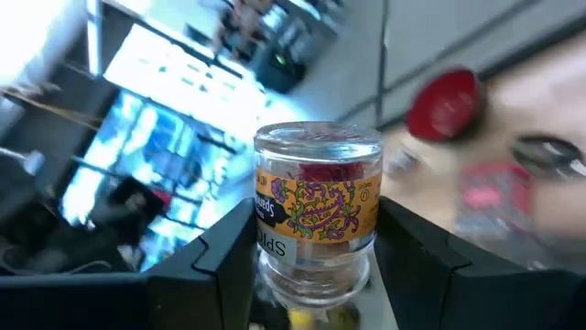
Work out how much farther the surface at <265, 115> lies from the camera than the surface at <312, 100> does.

Around 1.24 meters.

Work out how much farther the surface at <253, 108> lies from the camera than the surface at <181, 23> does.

Around 0.60 meters.

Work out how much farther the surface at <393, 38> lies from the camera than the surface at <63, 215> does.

Around 1.98 meters.

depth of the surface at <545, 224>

Around 0.31 meters.

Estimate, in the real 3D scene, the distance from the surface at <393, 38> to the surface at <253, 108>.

Around 2.45 meters.

